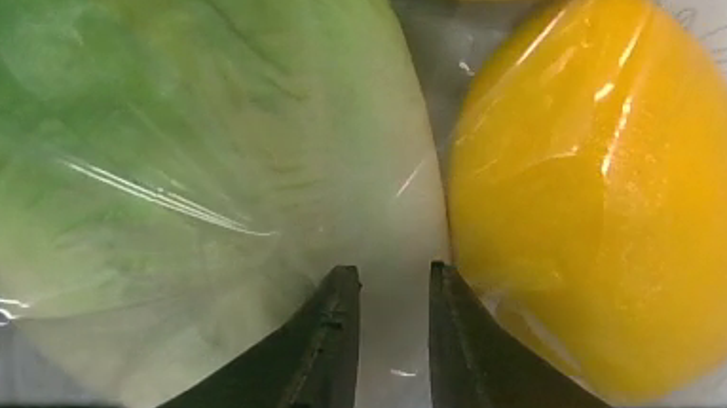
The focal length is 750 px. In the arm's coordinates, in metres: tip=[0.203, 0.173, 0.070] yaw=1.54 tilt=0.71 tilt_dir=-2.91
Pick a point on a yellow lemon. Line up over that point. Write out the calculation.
Yellow lemon: at (608, 186)
Going straight down, the gripper lands at: (415, 252)
Offset right in the picture ≈ 0.041 m
Offset up in the picture ≈ 0.019 m
Picture right, in the arm's axes = (cos(yaw), sin(yaw)) = (cos(1.54), sin(1.54)) = (0.031, 1.000)
Picture up, in the arm's axes = (-sin(yaw), cos(yaw)) = (-1.000, 0.031)
Move = offset right × picture right + offset up × picture up = 0.041 × (0.031, 1.000) + 0.019 × (-1.000, 0.031) = (-0.018, 0.042) m
Target = tip + move = (0.203, 0.173) + (-0.018, 0.042) = (0.185, 0.215) m
Length of the move = √((-0.018)² + 0.042²) = 0.046 m
Already lined up (within 0.02 m)? 0.046 ≥ 0.02, so no
